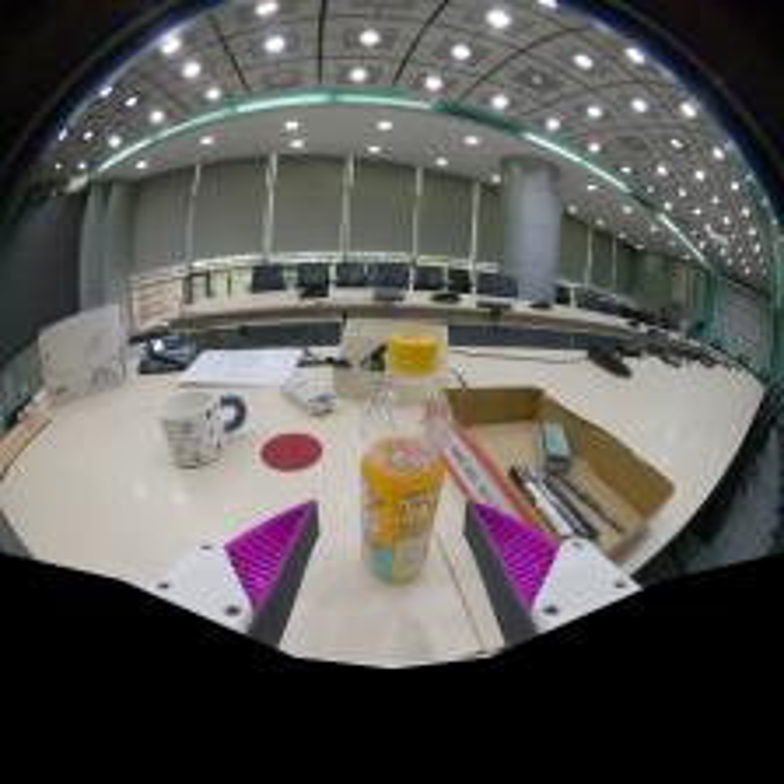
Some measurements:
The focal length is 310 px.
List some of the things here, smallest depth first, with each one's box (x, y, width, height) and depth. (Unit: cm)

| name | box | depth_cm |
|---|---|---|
| orange juice bottle | [360, 332, 92, 249] | 17.7 |
| white mug | [158, 392, 87, 77] | 33.5 |
| red round coaster | [262, 434, 60, 38] | 40.7 |
| cardboard box tray | [444, 388, 232, 168] | 51.0 |
| white remote control | [284, 378, 52, 38] | 52.6 |
| white box | [332, 318, 116, 81] | 63.6 |
| white paper sheet | [178, 350, 123, 38] | 67.8 |
| black office chair | [578, 290, 24, 22] | 327.4 |
| black office chair | [476, 273, 42, 25] | 340.1 |
| black office chair | [252, 266, 35, 24] | 414.3 |
| black office chair | [298, 262, 31, 28] | 446.0 |
| black office chair | [371, 262, 39, 28] | 480.1 |
| black office chair | [336, 262, 32, 25] | 484.4 |
| black office chair | [413, 266, 31, 24] | 533.6 |
| black office chair | [448, 270, 24, 24] | 566.8 |

